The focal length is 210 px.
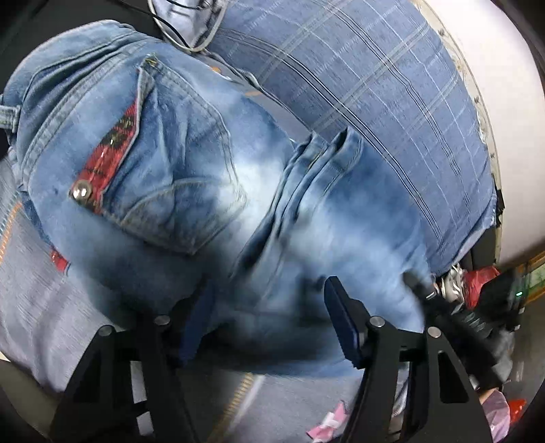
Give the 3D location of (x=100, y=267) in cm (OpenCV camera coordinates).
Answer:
(-9.1, 2.2, 8.4)

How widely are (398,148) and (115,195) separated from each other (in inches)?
19.01

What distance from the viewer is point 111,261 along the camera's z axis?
0.286 ft

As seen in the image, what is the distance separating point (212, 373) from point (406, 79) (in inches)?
20.97

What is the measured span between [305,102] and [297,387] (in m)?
0.429

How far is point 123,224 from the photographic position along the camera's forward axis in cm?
9.1

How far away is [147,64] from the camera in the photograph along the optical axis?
0.093 meters

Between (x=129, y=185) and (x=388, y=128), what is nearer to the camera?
(x=129, y=185)

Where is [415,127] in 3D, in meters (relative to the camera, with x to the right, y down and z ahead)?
(0.313, -0.212, 0.339)

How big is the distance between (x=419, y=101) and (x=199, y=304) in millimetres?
509

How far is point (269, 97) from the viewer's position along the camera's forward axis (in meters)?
0.342

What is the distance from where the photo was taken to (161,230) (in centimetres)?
10.3

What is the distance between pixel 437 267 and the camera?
597 millimetres

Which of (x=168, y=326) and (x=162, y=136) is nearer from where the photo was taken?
(x=168, y=326)

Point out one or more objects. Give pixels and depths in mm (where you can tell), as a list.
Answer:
- jeans [204,211]
- striped cushion [358,85]: 304 mm

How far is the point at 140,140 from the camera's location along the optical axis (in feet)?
0.305

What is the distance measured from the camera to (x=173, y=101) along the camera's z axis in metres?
0.108

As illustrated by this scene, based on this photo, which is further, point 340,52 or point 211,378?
point 340,52
